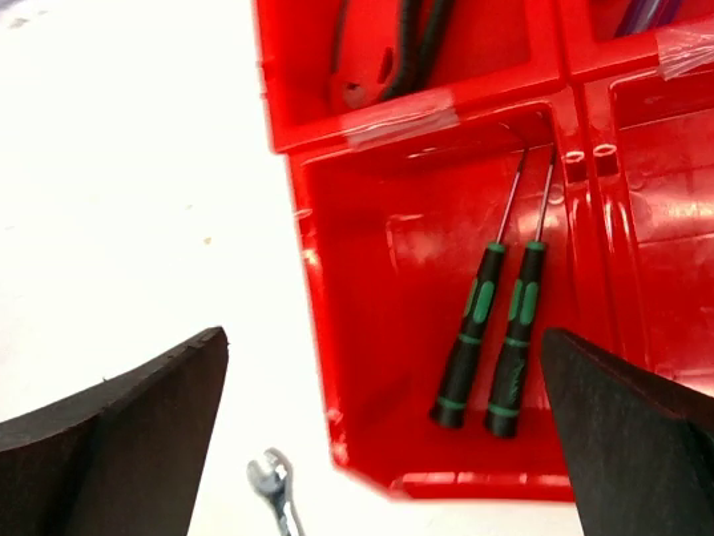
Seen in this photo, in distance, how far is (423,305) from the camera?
282 millimetres

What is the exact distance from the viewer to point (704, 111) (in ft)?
0.722

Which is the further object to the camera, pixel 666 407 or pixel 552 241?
pixel 552 241

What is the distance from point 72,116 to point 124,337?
167mm

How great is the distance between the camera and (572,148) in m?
0.177

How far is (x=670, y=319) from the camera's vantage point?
232 mm

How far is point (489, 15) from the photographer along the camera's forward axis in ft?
0.824

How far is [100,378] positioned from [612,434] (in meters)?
0.388

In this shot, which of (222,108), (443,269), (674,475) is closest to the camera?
(674,475)

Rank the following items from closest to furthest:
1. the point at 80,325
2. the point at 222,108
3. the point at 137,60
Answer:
the point at 222,108, the point at 137,60, the point at 80,325

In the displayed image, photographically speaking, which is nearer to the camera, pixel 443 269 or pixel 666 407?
pixel 666 407

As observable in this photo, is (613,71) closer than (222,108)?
Yes

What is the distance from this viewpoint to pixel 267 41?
220 mm

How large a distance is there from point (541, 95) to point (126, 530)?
17.2 centimetres

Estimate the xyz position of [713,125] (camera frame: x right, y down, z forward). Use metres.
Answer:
(0.157, -0.063, 0.219)

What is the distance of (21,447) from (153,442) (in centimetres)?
3.5

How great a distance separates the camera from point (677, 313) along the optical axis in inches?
9.08

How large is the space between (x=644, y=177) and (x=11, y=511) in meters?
0.252

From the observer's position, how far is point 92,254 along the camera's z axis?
39.4 centimetres

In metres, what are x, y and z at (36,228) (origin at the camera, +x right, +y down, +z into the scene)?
(-0.249, -0.031, 0.418)

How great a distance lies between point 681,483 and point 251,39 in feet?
1.052

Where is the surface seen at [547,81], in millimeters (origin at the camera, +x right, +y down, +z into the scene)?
(65, -64, 174)

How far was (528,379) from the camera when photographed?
0.258 m
